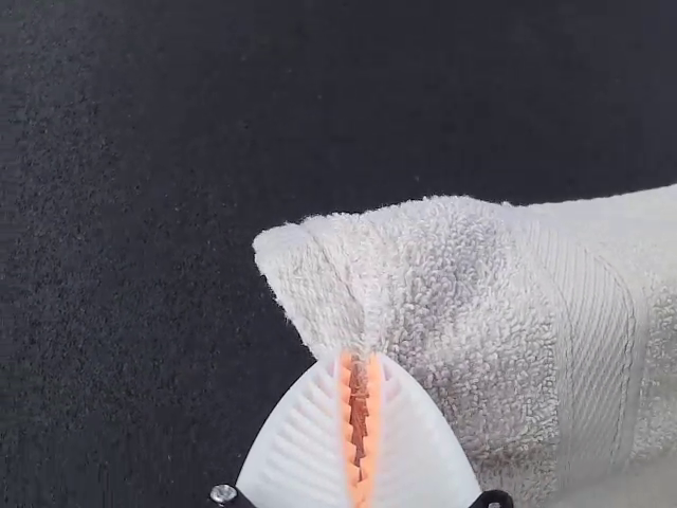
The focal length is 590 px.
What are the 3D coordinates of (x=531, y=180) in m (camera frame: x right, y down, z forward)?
(0.078, -0.039, 0.262)

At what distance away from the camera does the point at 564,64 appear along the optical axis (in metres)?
0.298

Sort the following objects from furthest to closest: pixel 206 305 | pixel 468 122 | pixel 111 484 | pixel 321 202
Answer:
pixel 468 122 > pixel 321 202 > pixel 206 305 > pixel 111 484

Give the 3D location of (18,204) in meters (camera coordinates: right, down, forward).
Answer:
(-0.161, -0.028, 0.224)

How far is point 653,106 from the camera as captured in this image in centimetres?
29.8

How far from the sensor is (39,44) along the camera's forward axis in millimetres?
261

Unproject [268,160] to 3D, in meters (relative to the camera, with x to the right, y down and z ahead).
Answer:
(-0.042, -0.045, 0.248)

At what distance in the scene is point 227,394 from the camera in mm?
208

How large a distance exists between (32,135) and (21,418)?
0.138 m

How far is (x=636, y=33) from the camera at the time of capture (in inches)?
12.79

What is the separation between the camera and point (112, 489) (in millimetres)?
187

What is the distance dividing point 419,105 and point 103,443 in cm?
20.7

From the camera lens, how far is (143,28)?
0.890 feet

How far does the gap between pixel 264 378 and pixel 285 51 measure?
0.529 feet

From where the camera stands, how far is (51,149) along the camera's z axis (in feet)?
0.777

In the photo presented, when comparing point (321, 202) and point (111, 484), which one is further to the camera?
point (321, 202)

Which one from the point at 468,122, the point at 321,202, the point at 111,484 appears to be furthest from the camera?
the point at 468,122

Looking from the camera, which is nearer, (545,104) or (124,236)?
(124,236)

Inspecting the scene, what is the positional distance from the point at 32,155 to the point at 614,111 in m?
0.308

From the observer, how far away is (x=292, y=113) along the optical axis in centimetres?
25.9

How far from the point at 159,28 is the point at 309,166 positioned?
12.4 cm

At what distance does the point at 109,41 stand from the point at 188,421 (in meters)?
0.203

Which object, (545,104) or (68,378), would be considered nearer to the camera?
(68,378)
